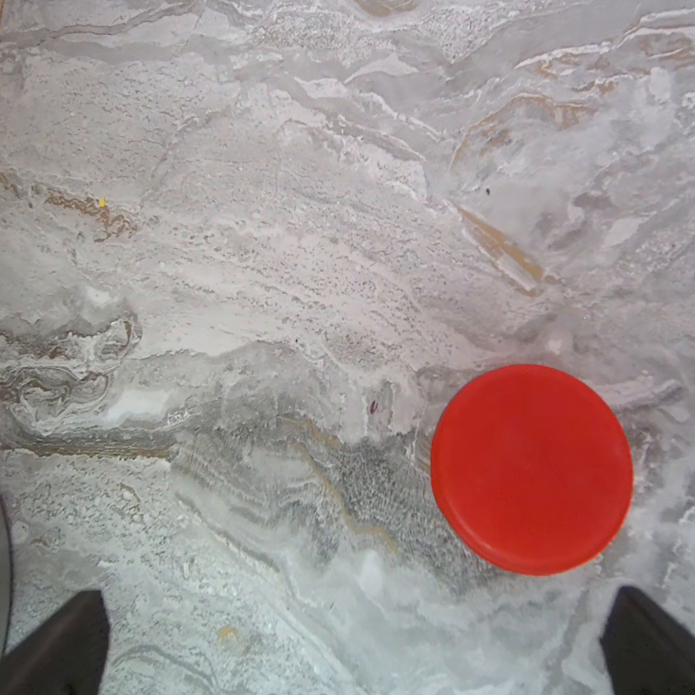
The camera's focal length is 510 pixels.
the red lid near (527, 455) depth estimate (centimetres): 17.5
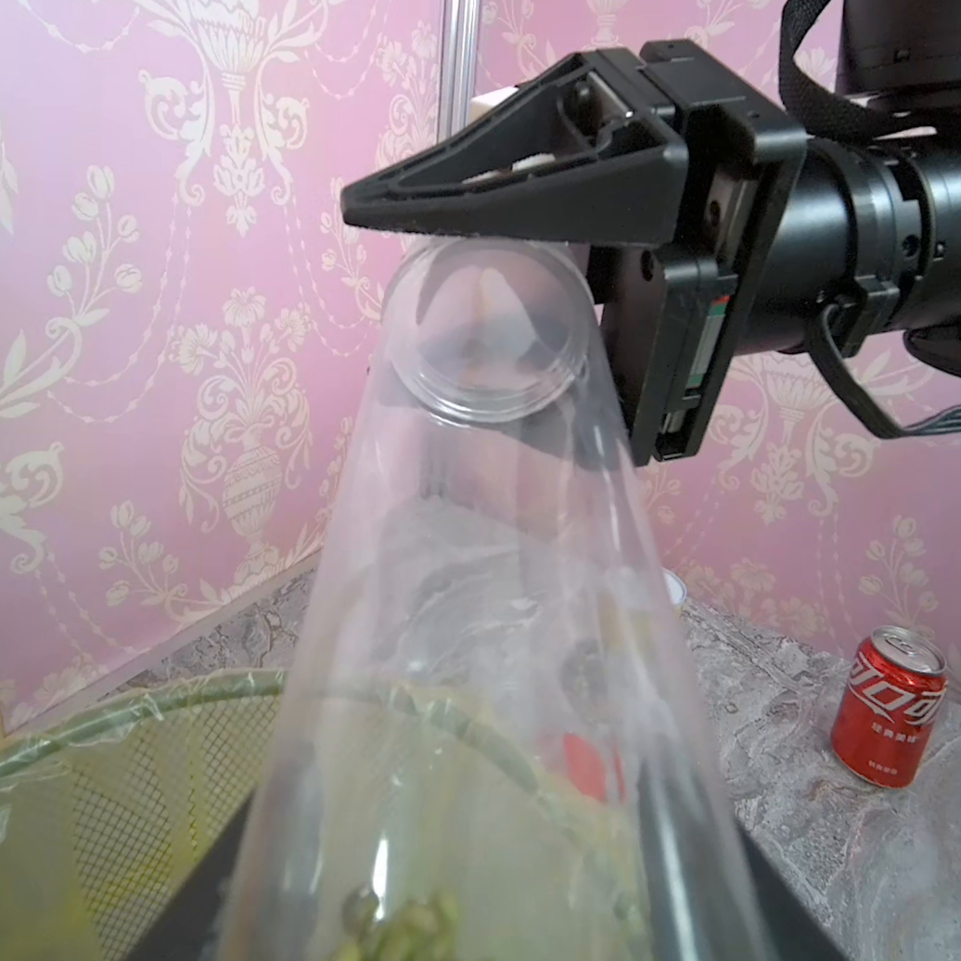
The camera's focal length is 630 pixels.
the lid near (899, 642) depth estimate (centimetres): 52.7
